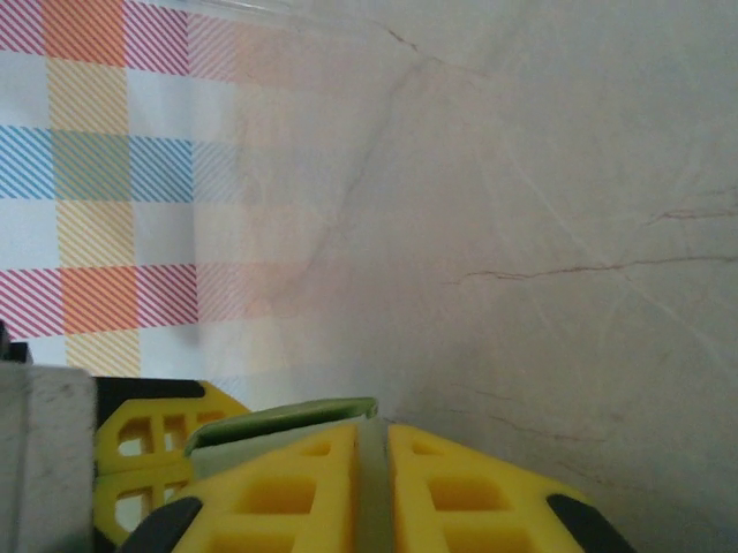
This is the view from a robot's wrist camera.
what's the gap in depth from the paper box near 288,415 to the plaid wall near 104,173
Reply in plain English.
Looks like 0.495 m.
Is it the surface at 223,241 or the surface at 618,168 that's farther from the camera? Reply in plain English.
Probably the surface at 223,241.
Let me know the depth of the surface at 642,489. Reply in plain English.
0.070 m from the camera.
What is the depth value of the surface at 353,368? Reply in plain English.
That's 0.166 m.
